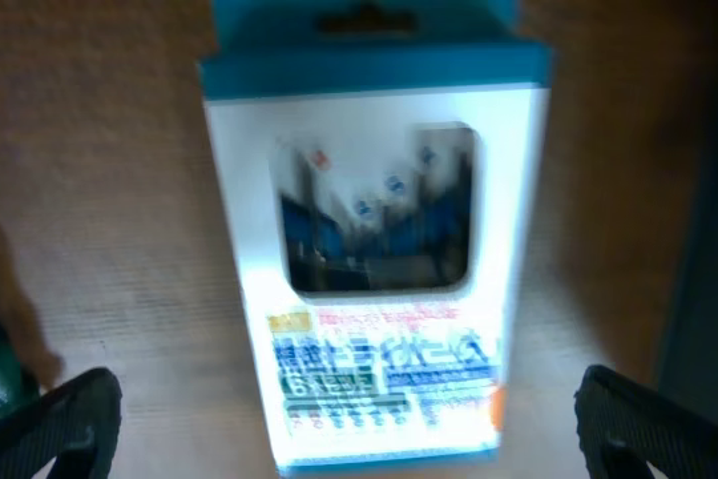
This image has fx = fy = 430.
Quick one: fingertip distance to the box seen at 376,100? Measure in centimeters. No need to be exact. 7 cm
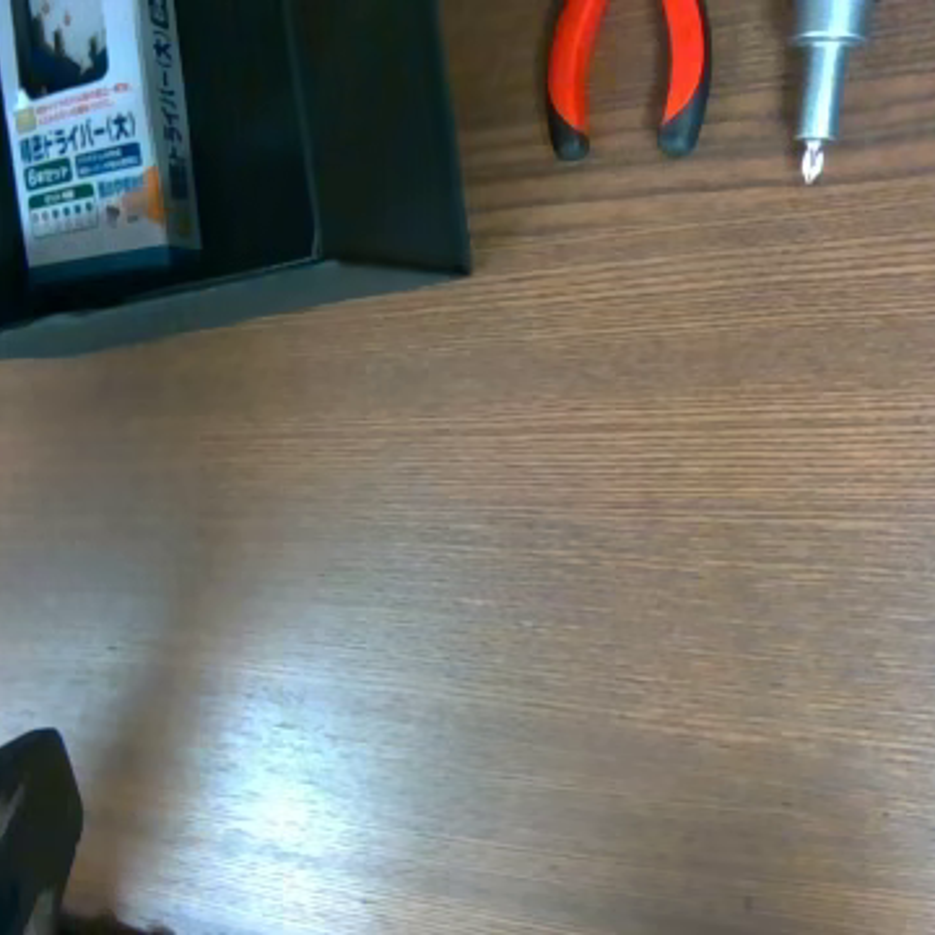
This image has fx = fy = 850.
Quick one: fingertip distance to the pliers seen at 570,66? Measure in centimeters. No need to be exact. 23 cm
